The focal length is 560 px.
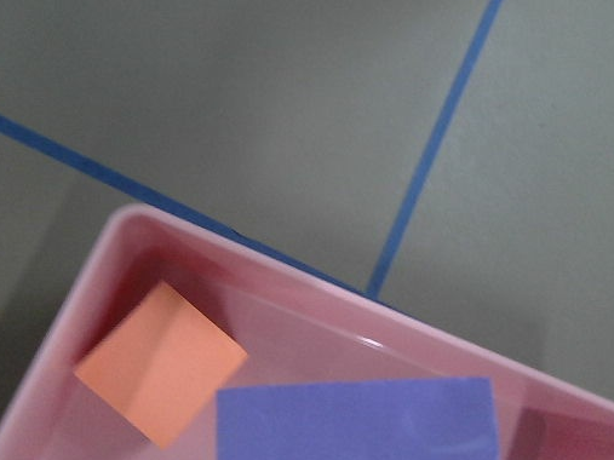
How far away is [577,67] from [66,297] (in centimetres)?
42.3

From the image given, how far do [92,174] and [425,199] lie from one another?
22.9 centimetres

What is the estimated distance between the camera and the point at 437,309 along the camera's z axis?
397 mm

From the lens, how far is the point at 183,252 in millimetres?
315

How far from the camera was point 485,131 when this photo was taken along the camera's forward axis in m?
0.429

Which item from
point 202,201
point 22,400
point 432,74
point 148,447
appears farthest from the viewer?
point 432,74

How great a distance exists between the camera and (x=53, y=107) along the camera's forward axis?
36.5 cm

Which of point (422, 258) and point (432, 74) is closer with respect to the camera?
point (422, 258)

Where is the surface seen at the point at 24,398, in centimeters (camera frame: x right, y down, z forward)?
(-12.5, 7.5, 25.0)

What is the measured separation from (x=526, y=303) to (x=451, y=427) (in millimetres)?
281

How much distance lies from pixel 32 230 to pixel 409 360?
0.253 m

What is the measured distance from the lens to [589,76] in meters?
0.458

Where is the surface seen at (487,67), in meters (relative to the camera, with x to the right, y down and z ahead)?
(0.141, -0.127, 0.439)

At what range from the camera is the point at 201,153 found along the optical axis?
14.96 inches

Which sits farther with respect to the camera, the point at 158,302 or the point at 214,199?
the point at 214,199

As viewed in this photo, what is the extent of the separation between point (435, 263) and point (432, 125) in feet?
0.341

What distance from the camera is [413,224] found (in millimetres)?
404

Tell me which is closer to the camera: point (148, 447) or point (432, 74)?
point (148, 447)

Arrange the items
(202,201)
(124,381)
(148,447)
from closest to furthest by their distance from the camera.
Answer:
(124,381) → (148,447) → (202,201)

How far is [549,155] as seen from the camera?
43.7 centimetres

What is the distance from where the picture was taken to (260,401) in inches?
6.23

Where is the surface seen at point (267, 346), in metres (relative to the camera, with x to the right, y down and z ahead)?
(-0.026, 0.076, 0.364)

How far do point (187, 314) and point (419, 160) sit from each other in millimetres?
209
